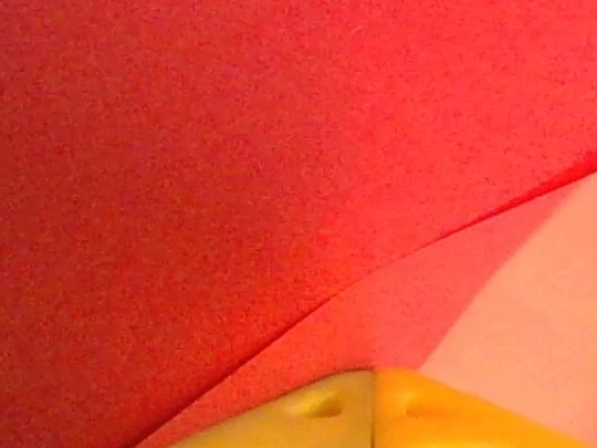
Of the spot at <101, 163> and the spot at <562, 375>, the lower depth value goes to the spot at <101, 163>.
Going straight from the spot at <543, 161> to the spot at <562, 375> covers 4 cm.
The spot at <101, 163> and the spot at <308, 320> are 3 cm apart.
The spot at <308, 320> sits 8 cm from the camera.
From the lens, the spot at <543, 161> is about 10 cm away.
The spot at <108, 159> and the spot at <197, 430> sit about 3 cm from each other.
